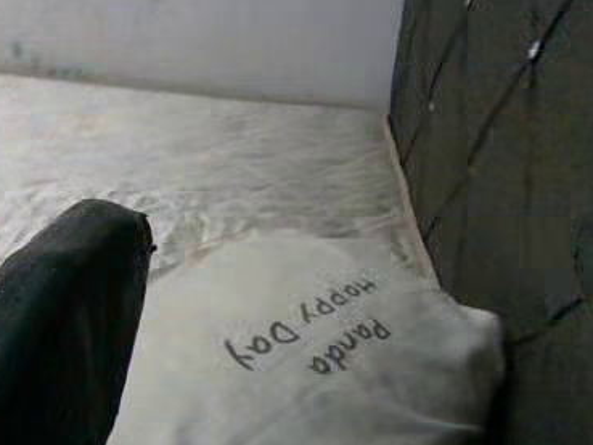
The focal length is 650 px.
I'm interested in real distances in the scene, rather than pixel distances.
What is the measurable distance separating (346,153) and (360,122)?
152 millimetres

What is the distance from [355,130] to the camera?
1209mm

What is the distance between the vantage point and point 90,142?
1084 millimetres

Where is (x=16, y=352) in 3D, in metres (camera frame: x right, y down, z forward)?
(-0.026, 0.012, 0.064)

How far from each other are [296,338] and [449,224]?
1.164ft

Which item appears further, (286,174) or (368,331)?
(286,174)

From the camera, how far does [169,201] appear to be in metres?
0.94

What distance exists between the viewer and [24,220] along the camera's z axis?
0.87 metres

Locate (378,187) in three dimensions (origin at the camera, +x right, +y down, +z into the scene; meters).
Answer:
(0.130, -0.056, 1.024)

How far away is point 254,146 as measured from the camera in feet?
3.68

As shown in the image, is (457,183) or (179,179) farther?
(179,179)

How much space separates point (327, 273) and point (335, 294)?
3.0 centimetres

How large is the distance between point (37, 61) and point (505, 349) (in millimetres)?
1140

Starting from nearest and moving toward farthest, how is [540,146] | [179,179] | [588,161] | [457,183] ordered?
1. [588,161]
2. [540,146]
3. [457,183]
4. [179,179]

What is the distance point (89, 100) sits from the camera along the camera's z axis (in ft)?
4.08

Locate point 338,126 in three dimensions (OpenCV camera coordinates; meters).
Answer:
(0.080, -0.182, 1.226)

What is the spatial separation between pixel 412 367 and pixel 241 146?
2.277ft

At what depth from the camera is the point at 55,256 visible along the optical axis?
76mm

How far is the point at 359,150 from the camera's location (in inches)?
44.84

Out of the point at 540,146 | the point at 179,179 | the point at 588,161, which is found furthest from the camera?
the point at 179,179

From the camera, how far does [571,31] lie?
1.553 feet

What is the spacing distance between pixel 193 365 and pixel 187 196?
0.55 metres

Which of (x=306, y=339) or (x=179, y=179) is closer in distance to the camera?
(x=306, y=339)
